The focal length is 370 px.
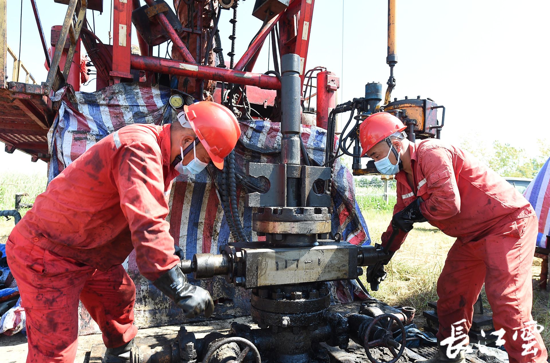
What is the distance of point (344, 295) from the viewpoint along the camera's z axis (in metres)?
4.25

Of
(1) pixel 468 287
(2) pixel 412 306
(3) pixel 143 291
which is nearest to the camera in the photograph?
(1) pixel 468 287

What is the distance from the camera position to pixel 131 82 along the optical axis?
3.86 metres

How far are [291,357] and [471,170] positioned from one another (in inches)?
75.7

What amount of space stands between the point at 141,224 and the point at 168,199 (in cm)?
217

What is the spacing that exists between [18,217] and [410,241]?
24.8 feet

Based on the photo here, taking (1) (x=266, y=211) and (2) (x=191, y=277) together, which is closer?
(1) (x=266, y=211)

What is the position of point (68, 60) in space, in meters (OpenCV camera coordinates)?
(-2.14, -1.25, 3.79)

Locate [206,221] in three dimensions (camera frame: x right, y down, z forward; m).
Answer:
(-0.78, 0.46, 4.18)

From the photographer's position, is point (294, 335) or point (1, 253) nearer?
point (294, 335)

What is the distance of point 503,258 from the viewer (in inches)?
102

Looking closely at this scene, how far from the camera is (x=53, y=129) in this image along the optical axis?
11.4ft

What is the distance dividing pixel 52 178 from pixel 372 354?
3.23m

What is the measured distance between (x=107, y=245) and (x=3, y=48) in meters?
2.08

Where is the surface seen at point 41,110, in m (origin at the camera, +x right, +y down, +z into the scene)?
(-2.43, -0.74, 3.81)

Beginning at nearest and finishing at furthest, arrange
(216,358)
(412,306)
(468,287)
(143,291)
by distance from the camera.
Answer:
1. (216,358)
2. (468,287)
3. (143,291)
4. (412,306)

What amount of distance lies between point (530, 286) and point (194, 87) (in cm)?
367

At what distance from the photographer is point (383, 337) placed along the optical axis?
8.25ft

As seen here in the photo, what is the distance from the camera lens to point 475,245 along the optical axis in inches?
110

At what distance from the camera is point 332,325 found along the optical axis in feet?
9.05

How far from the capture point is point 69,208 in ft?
6.98

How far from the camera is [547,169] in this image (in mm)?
5250
